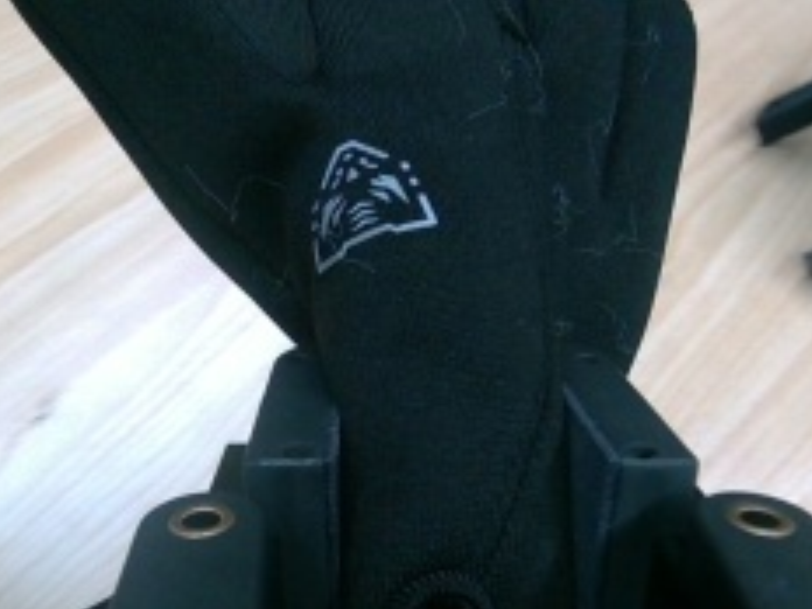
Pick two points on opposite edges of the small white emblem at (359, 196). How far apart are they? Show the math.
Real size ≈ 1.4 cm
Opposite edges: (313, 215), (414, 175)
Apparent size = √((414 − 313)² + (215 − 175)²) = 109 px
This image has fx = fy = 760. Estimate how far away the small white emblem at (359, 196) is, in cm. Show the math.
Distance from the camera = focal length × real size / apparent size = 760 × 1.4 / 109 = 9.8 cm
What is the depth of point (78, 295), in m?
0.305
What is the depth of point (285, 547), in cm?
8.5
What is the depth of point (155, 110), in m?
0.103
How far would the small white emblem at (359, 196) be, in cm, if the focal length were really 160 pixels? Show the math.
Distance from the camera = focal length × real size / apparent size = 160 × 1.4 / 109 = 2.1 cm
